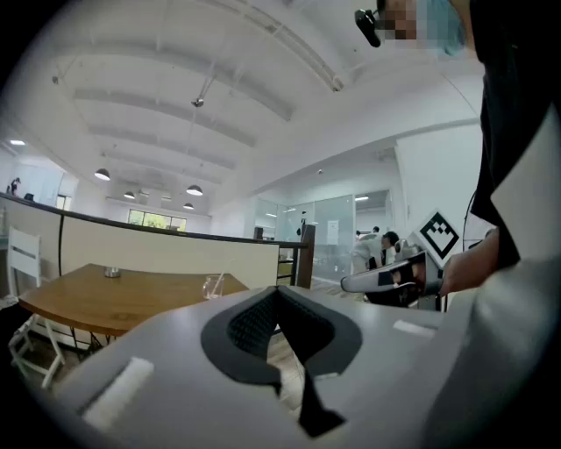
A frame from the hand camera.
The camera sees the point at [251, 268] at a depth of 112.2 cm.
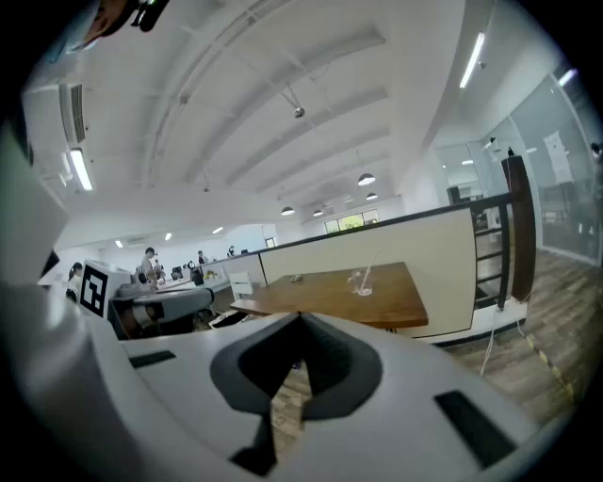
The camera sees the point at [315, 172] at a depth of 497.0 cm.
